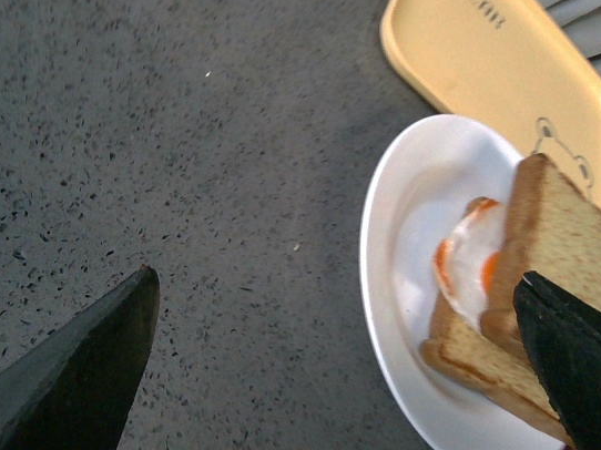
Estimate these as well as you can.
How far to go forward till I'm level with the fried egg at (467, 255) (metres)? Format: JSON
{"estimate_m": 0.120}
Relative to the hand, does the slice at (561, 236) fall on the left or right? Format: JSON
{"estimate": "right"}
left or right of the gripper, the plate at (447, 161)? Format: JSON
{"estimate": "right"}
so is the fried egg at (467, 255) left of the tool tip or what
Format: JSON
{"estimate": false}
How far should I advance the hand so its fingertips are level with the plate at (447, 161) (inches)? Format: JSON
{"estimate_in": 6.5}
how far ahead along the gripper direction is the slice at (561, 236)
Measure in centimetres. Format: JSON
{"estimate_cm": 11.4}
